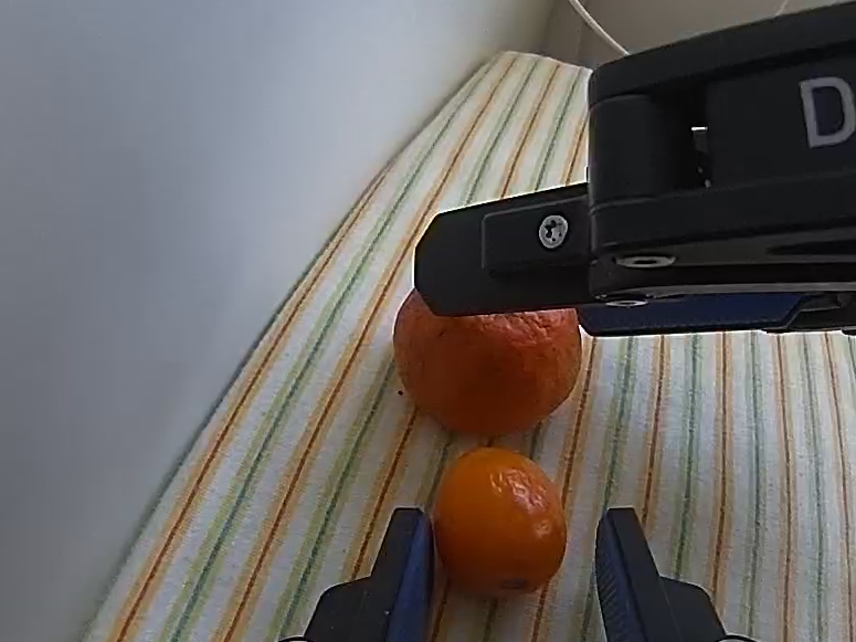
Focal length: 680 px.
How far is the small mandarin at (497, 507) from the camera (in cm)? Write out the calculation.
Real span ≈ 2.6 cm
Opposite edges: (491, 445), (505, 591)
Apparent span = √((505 - 491)² + (591 - 445)²) = 147 px
Depth = focal length × real span / apparent span = 680 × 2.6 / 147 = 12.0 cm
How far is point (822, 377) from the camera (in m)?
0.180
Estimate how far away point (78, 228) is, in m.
0.075
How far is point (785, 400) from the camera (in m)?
0.171
